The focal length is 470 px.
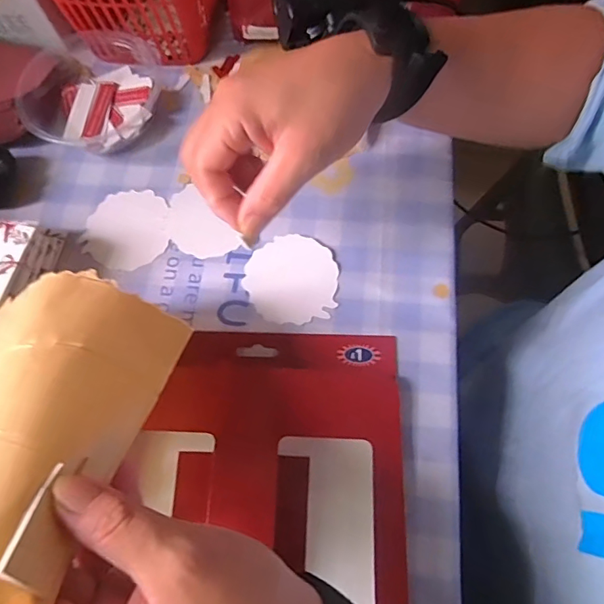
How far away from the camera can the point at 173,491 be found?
305mm

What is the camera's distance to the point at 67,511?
0.18 meters

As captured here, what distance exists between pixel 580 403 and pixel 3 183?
1.467 ft

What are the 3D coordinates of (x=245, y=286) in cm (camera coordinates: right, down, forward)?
(-4.3, -1.3, 35.4)

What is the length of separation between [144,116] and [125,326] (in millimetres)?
218

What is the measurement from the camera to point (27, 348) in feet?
0.74

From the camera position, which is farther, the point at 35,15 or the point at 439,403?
the point at 35,15

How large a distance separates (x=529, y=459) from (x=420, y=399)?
7.7cm

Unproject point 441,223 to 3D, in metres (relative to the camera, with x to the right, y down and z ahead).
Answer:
(0.108, -0.062, 0.365)

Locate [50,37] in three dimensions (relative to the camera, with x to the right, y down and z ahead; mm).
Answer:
(-230, -243, 417)

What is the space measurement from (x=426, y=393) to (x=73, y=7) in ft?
1.33

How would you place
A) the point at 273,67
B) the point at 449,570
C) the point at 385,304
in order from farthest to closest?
the point at 385,304 > the point at 449,570 > the point at 273,67

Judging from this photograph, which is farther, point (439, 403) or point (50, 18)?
point (50, 18)

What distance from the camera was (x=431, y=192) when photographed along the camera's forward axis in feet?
1.23

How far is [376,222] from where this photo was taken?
0.37 m

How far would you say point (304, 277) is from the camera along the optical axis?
35.3 cm

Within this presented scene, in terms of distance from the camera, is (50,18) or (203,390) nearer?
(203,390)

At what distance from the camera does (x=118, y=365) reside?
23.5 cm

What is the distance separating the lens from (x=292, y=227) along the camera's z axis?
14.39 inches

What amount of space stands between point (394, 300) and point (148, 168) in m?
0.23

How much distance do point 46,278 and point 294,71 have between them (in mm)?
179

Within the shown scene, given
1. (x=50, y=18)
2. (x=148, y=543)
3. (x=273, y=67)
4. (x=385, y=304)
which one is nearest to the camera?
(x=148, y=543)

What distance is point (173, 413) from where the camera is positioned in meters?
0.30
